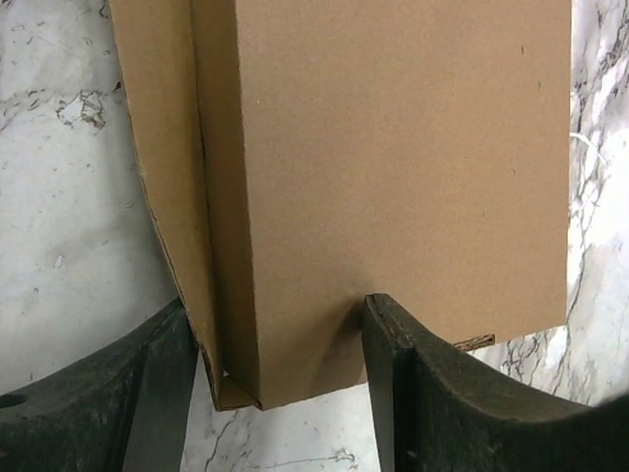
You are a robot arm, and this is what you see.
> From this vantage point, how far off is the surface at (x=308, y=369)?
14.3 centimetres
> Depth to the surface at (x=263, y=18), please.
12.7 centimetres
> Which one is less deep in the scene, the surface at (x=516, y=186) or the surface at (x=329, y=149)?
the surface at (x=329, y=149)
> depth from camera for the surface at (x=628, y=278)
27.0 centimetres
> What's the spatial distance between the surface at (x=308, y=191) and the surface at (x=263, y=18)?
4.6 centimetres
